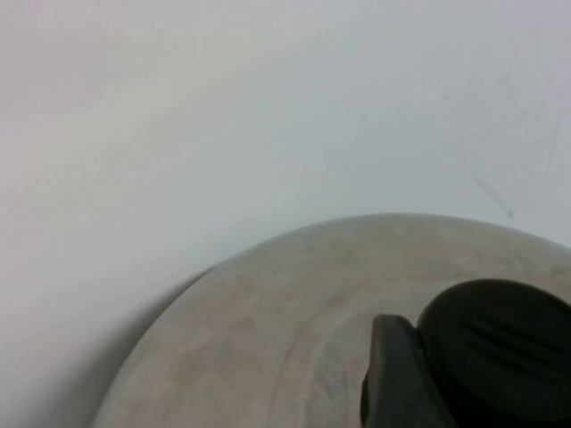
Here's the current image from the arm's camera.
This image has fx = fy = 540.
the surface at (400,333) to the surface at (390,353) straight line: 0.8 cm
the surface at (422,378) to the surface at (426,364) straight line: 0.5 cm
the surface at (386,373) to the surface at (413,412) straight line: 1.1 cm
the surface at (400,333)-the surface at (413,412) closer to camera: The surface at (413,412)
the surface at (426,364) distance to camera: 9.0 cm
depth of the surface at (422,378): 8.5 cm
